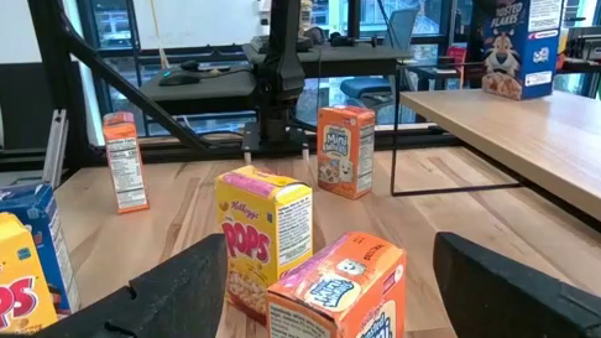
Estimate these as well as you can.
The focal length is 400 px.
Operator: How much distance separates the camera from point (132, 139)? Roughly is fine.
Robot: It's about 21 inches away.
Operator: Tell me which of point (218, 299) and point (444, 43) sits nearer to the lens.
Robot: Point (218, 299) is in front.
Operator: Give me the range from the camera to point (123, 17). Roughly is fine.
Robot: I'd say 134 inches.
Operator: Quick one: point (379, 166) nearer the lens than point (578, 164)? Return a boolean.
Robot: False
